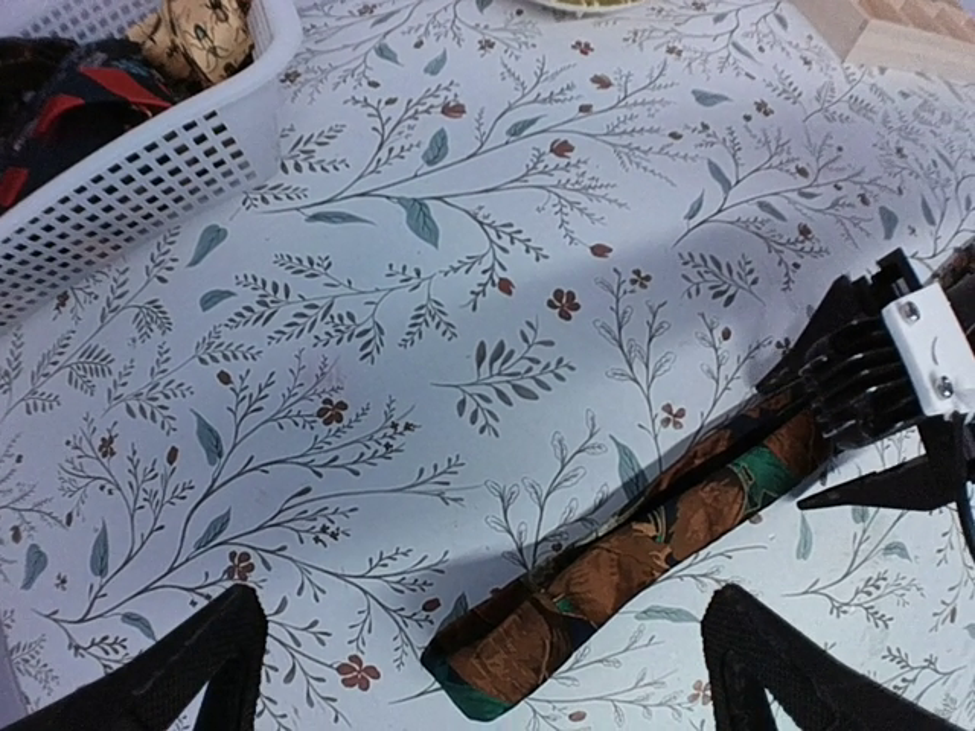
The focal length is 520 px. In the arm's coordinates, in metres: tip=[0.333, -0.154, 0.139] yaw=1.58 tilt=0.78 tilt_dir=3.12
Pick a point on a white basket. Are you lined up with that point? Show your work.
White basket: pixel (207, 148)
Spot straight below the gripper: (478, 571)
Offset right in the image: about -0.133 m
Offset up in the image: about 0.187 m
Image right, in the arm's axes = (cos(yaw), sin(yaw)) = (cos(1.58), sin(1.58)) = (-0.009, 1.000)
Image up, in the arm's axes = (-sin(yaw), cos(yaw)) = (-1.000, -0.009)
Move = offset right * image right + offset up * image up = -0.133 * (-0.009, 1.000) + 0.187 * (-1.000, -0.009) = (-0.186, -0.135) m
Target = tip + move = (0.333, -0.154) + (-0.186, -0.135) = (0.147, -0.289) m
Length of the move = sqrt((-0.186)^2 + (-0.135)^2) = 0.230 m
Lined up (within 0.02 m)? 0.230 >= 0.02, so no
